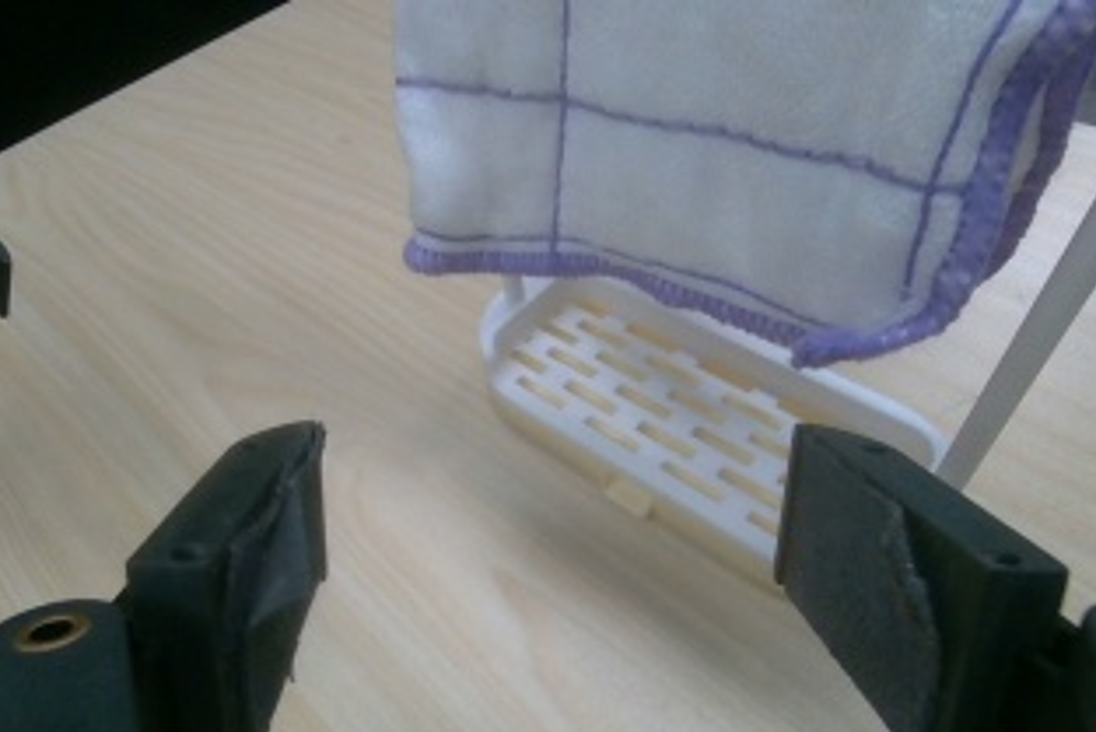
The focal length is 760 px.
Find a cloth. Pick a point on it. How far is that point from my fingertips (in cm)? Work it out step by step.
Where the fingertips would meet: pixel (541, 464), depth: about 11.2 cm
Cloth: pixel (779, 159), depth: about 13.7 cm
Ahead = object depth - fingertip depth = 13.7 - 11.2 = 2.5 cm
Right of the fingertips: about 4.5 cm
Down from the fingertips: about -5.4 cm
Distance = sqrt(ahead^2 + right^2 + down^2) = sqrt(2.5^2 + 4.5^2 + (-5.4)^2) = 7.5 cm
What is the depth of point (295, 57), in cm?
49.7
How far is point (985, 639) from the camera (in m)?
0.068
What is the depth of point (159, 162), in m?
0.437
